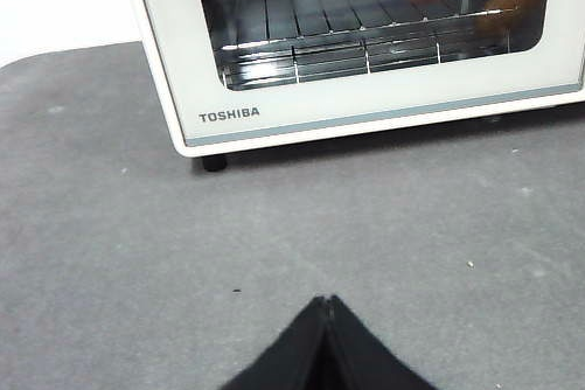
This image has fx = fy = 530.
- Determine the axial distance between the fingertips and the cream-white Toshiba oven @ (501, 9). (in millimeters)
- Roughly 273 mm.
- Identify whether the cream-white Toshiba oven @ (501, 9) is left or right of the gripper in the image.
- Looks like right.
